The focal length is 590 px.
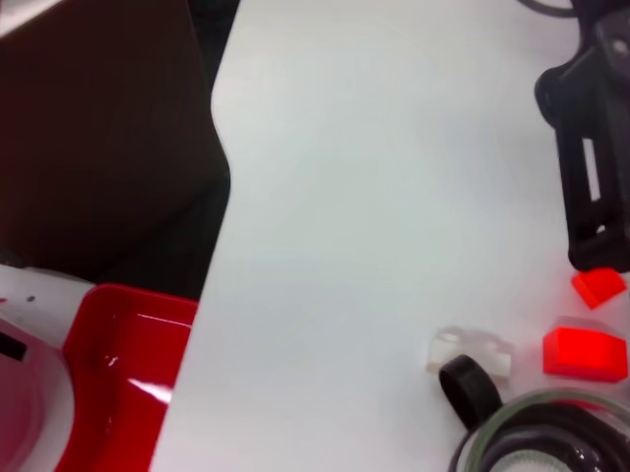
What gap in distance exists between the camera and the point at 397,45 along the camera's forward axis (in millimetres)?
321

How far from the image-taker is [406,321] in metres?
0.263

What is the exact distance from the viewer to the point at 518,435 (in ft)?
0.755

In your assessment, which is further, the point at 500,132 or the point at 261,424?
the point at 500,132

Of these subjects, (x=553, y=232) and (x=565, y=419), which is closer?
(x=565, y=419)

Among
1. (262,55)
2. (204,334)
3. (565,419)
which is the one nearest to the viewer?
(565,419)

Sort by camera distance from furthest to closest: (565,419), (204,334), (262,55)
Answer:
(262,55), (204,334), (565,419)

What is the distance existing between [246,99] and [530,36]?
0.508 ft

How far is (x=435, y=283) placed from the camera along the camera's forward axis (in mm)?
269

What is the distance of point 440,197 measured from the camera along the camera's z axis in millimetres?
286

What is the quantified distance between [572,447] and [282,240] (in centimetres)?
14.7

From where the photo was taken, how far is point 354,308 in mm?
265

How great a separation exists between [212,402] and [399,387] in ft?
0.258

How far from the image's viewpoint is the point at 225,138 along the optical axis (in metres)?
0.301

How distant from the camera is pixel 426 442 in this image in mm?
243

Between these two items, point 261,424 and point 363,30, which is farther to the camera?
point 363,30

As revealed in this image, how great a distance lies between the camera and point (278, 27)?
0.328 meters

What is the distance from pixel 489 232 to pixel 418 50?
0.109 meters

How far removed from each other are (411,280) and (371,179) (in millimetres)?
55

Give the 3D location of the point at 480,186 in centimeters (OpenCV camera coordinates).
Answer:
(7.7, -2.5, 28.8)

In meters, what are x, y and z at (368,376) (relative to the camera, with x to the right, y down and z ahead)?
(0.020, 0.059, 0.254)

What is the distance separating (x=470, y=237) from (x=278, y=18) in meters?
0.161

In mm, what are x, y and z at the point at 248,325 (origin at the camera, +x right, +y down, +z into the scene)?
(-32, 39, 263)
